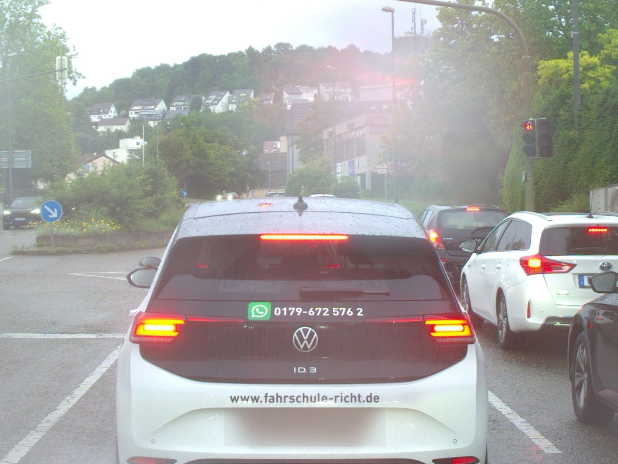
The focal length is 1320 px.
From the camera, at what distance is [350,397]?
577cm

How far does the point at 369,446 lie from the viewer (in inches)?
223

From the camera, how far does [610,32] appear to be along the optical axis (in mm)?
53073

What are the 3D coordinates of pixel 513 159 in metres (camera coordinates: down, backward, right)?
(-2.29, -42.31, 6.51)

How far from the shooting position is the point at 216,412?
573 cm

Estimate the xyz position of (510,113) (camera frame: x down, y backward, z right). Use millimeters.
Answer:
(-3849, -43432, 6598)

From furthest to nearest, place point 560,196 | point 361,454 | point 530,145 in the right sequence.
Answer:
point 530,145, point 560,196, point 361,454

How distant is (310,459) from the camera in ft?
18.7

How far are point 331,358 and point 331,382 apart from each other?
107 mm

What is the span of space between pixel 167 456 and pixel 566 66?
45563 mm

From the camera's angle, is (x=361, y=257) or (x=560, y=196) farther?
(x=560, y=196)

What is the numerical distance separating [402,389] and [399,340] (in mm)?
255

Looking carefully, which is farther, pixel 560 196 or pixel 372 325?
pixel 560 196

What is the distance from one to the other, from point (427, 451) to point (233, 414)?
2.84ft

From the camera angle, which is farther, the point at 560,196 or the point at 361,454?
the point at 560,196

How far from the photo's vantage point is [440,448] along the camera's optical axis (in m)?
5.79

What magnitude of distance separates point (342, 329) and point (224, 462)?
766 millimetres

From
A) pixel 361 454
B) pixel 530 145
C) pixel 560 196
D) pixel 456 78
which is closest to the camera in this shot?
pixel 361 454

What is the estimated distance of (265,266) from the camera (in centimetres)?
580

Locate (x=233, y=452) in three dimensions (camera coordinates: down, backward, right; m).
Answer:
(0.95, -5.73, -0.33)

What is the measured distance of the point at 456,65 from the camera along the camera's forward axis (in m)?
57.8

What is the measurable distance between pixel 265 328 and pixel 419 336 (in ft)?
2.21

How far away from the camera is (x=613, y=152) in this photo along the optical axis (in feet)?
98.1
